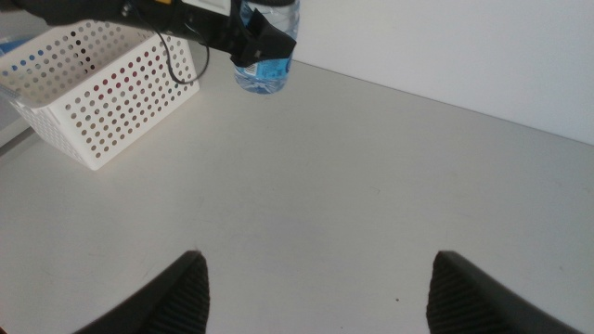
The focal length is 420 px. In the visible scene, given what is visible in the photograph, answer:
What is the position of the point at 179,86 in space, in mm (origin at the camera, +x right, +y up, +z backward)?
(-202, 137, -726)

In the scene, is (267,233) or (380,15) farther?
(380,15)

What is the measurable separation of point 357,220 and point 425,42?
29.1 centimetres

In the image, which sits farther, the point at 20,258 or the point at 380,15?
the point at 380,15

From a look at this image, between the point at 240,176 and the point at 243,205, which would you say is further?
the point at 240,176

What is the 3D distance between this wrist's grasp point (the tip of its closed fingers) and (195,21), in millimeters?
326

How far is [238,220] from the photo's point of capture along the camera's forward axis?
0.570 m

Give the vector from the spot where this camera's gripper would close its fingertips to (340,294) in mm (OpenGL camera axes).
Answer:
(43, -116, -364)

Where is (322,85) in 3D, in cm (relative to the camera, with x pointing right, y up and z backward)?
(4.6, 14.4, -75.3)

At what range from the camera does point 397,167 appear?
0.600 metres

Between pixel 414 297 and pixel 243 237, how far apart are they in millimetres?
223

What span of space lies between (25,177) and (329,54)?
0.548 m

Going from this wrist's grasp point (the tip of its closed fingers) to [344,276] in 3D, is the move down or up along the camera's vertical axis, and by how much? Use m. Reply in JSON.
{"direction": "down", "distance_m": 0.099}

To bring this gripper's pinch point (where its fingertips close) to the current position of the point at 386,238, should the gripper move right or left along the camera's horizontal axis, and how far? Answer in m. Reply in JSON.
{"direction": "right", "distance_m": 0.106}

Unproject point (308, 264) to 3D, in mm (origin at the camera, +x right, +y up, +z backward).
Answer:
(15, -120, -512)

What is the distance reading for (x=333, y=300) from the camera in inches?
18.88

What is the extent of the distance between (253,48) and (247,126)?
295mm

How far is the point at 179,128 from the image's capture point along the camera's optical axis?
716 mm

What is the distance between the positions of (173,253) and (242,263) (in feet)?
0.313

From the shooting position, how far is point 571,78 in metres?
0.549

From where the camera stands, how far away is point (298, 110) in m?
0.713

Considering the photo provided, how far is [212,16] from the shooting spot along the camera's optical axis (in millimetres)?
392

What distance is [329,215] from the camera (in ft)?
1.833

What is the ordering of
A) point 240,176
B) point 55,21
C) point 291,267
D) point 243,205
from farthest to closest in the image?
point 240,176, point 243,205, point 291,267, point 55,21

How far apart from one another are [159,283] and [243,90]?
2.289 feet

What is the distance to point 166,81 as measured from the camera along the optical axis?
2.281 feet

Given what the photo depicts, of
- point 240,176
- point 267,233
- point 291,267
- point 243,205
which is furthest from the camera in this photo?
point 240,176
